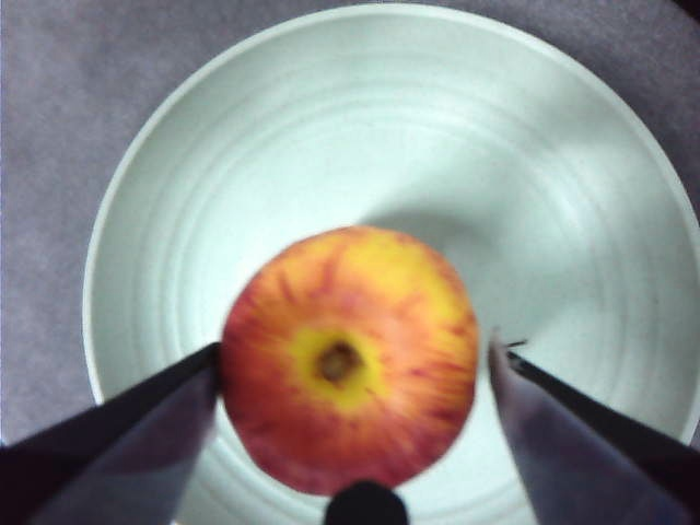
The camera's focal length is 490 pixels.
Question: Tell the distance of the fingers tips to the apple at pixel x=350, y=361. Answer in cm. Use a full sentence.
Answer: The apple at pixel x=350, y=361 lies roughly 2.1 centimetres from the fingertips.

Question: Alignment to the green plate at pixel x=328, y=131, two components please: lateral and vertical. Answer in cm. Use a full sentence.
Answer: In its own frame, the gripper should go toward the green plate at pixel x=328, y=131 by 1.1 centimetres left and 5.2 centimetres up.

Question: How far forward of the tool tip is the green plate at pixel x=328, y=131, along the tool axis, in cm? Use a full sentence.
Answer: The remaining forward travel before the fingers are even with the green plate at pixel x=328, y=131 is 6.8 centimetres.

